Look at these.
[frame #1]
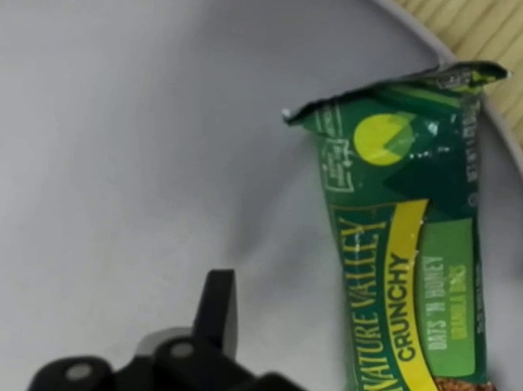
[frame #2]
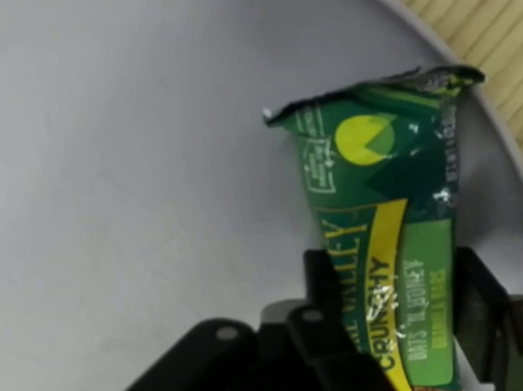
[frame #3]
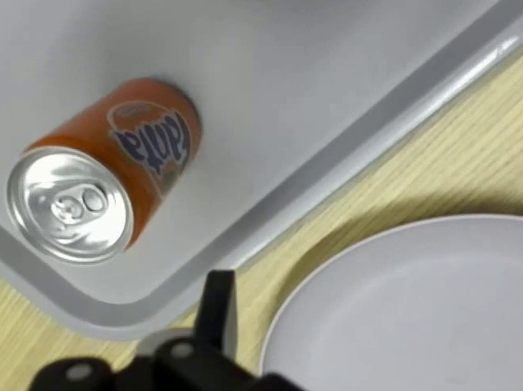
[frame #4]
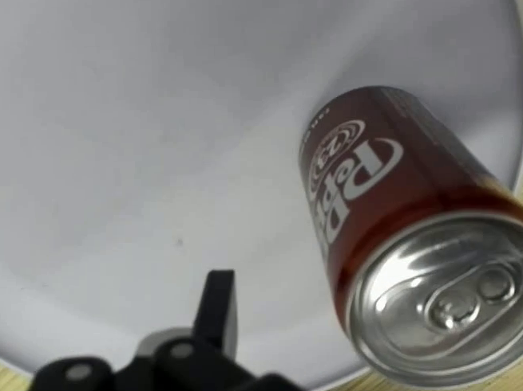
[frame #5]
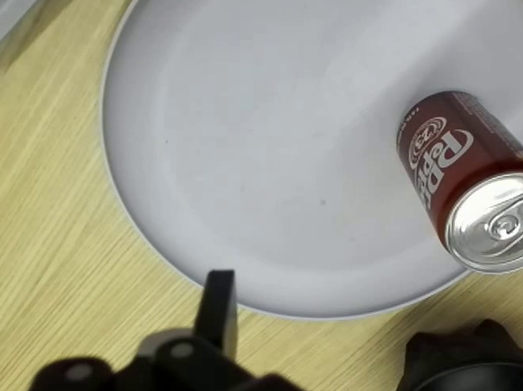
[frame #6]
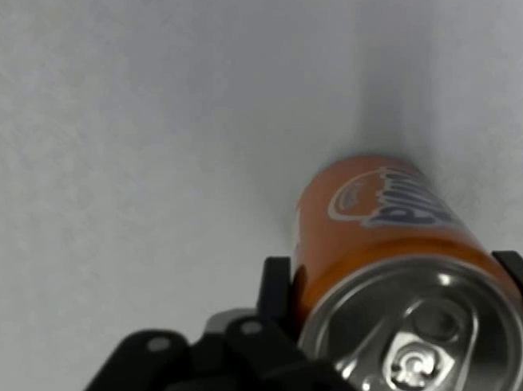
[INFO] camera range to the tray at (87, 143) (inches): 9.0
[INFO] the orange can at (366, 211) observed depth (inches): 6.3
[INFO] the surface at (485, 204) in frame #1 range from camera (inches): 6.7
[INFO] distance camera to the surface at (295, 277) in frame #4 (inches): 10.2
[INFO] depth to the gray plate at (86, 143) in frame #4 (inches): 9.2
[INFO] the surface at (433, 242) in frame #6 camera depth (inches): 5.3
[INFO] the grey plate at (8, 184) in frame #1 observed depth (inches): 6.9
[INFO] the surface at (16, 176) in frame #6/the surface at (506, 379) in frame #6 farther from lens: surface at (16, 176) in frame #6
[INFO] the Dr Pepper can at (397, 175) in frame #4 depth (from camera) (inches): 5.9
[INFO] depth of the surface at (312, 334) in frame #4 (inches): 10.7
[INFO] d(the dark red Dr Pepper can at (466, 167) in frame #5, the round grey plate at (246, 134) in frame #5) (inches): 5.6
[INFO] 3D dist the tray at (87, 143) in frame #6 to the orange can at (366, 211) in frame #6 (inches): 4.7
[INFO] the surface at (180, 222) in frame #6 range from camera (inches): 9.2
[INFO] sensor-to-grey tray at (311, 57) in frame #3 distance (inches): 11.8
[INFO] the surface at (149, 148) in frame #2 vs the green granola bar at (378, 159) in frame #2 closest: green granola bar at (378, 159) in frame #2
